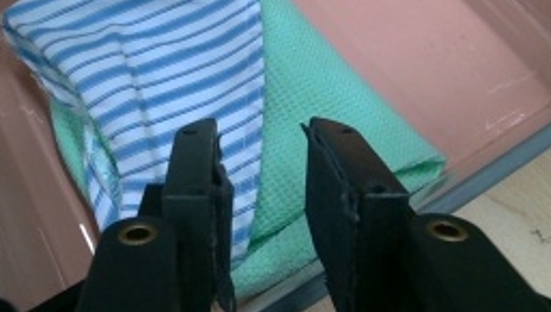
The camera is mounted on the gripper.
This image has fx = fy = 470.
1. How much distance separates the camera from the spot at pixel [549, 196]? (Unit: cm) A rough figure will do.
22 centimeters
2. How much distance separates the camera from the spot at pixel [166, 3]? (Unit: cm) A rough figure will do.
19 centimeters
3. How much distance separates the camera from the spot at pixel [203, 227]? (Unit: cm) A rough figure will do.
8 centimeters
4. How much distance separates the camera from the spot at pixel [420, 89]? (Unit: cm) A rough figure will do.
23 centimeters
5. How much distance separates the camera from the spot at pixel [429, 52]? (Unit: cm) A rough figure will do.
23 centimeters
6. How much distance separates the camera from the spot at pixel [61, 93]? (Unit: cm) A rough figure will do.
18 centimeters
